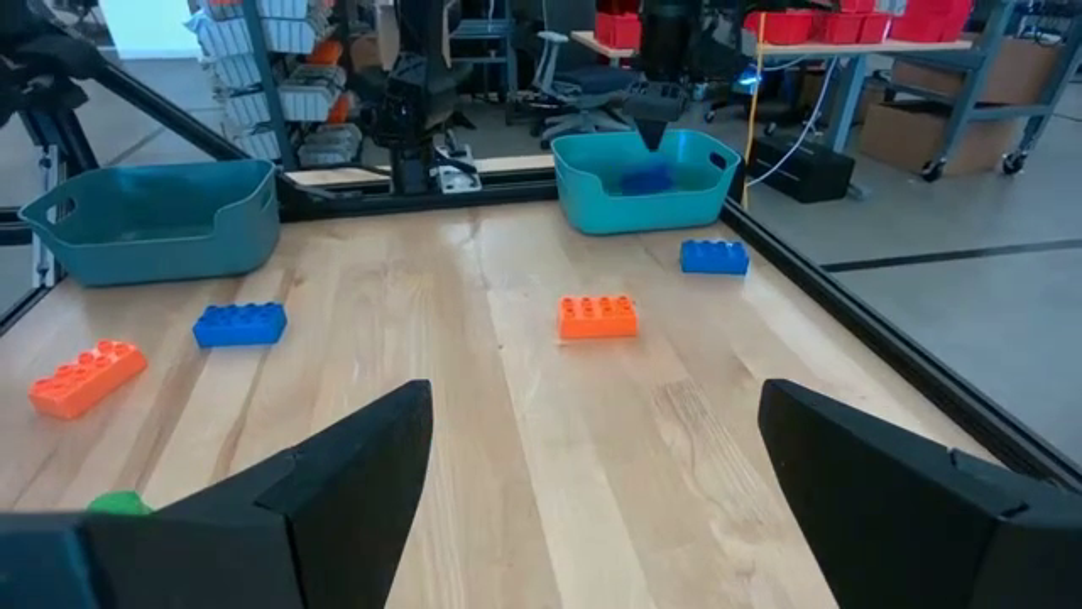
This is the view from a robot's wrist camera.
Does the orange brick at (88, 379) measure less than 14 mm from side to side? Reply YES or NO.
NO
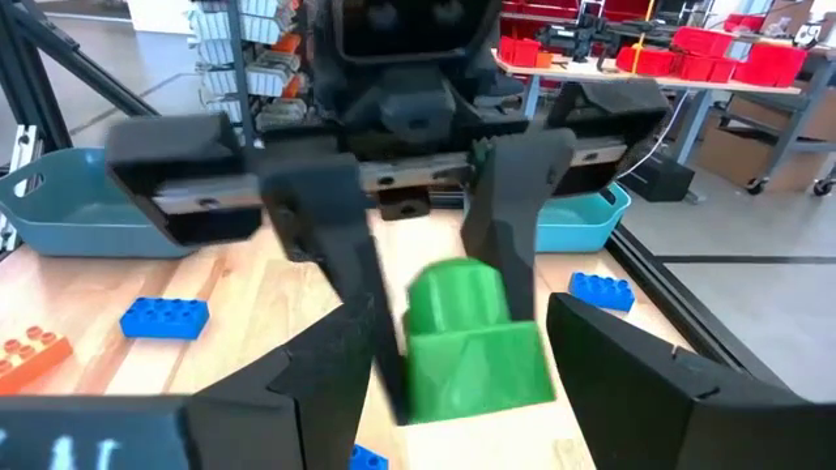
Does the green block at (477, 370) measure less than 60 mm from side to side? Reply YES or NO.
YES
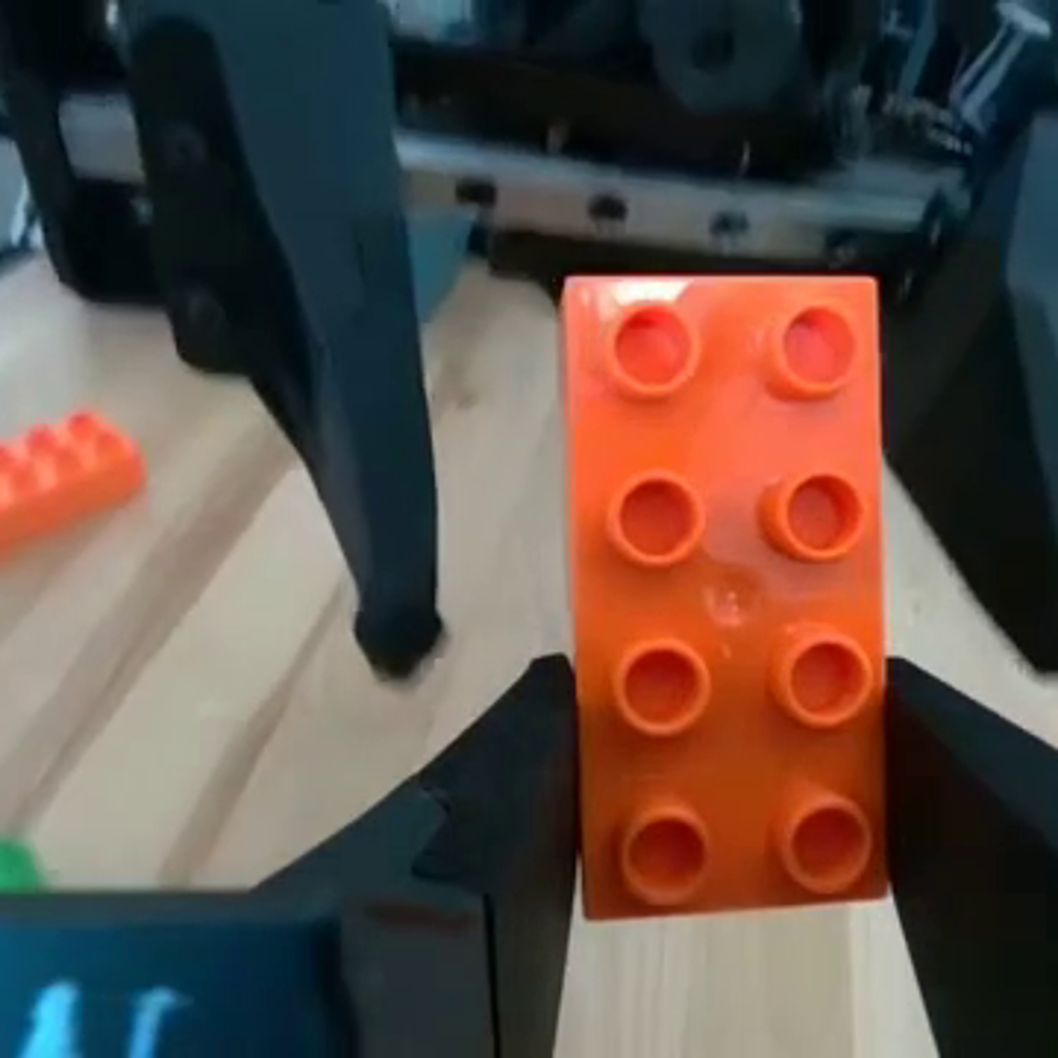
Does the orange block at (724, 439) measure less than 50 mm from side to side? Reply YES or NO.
YES
